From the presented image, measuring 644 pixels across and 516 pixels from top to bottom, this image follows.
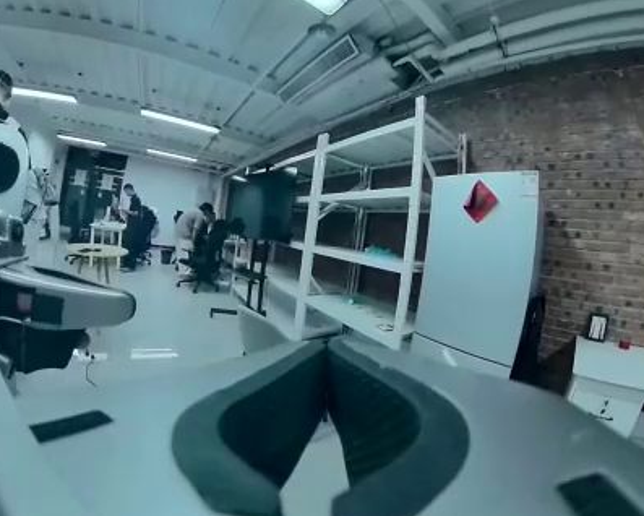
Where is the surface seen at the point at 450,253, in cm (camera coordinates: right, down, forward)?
(61.3, -0.9, 109.7)

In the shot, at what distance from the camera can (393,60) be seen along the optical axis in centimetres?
154.1

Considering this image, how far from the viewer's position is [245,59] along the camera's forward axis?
200.8 cm

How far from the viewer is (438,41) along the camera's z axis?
1275 mm

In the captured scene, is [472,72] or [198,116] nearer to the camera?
[472,72]

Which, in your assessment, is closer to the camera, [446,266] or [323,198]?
[446,266]

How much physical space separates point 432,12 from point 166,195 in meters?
5.579

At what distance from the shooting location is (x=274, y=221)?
2241 mm

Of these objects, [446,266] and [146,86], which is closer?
[446,266]

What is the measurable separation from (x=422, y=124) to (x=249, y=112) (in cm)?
314.0

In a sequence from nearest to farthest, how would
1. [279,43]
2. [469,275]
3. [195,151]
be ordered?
[469,275]
[279,43]
[195,151]

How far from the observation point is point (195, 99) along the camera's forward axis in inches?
115.95

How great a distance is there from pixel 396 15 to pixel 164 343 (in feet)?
11.084

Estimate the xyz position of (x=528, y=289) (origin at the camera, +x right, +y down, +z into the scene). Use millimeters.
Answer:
(825, 151, 821)

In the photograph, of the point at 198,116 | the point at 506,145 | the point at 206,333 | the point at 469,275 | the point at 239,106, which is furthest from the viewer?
the point at 198,116

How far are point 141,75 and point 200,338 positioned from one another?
3.324m

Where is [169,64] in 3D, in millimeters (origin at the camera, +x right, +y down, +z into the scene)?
(-1819, -2201, 2057)

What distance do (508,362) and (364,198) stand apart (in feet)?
3.945

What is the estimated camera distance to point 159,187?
4655 mm

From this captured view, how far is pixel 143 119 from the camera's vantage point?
11.663ft

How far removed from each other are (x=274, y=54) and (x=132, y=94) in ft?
8.662

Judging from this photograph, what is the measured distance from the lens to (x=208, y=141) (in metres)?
4.577

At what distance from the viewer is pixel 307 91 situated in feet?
7.246
